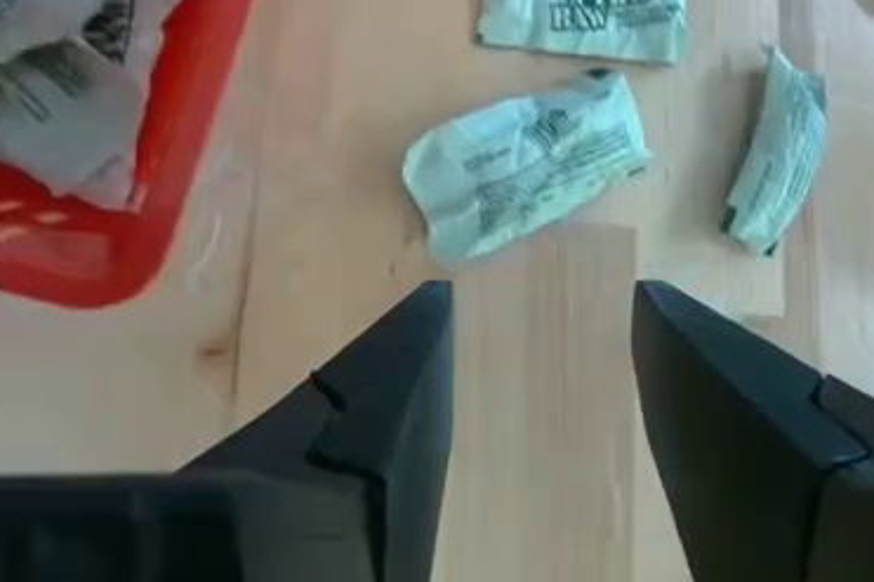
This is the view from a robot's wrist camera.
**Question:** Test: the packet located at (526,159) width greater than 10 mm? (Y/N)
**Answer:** Y

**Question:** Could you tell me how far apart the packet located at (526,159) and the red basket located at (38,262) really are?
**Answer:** 9.7 cm

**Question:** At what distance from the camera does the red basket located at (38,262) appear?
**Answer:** 9.1 cm

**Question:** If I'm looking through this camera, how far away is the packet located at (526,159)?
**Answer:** 16.5 cm

